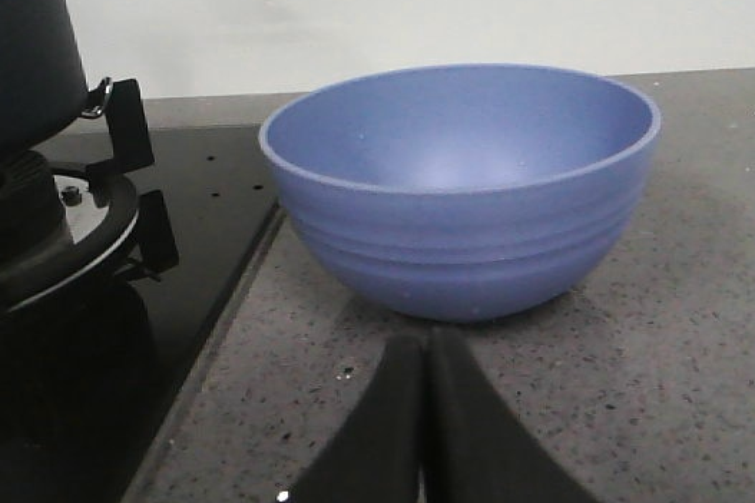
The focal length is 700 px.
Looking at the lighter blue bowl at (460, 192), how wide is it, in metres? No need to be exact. 0.12 m, roughly.
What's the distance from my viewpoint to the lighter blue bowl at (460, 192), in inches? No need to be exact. 8 in from the camera.
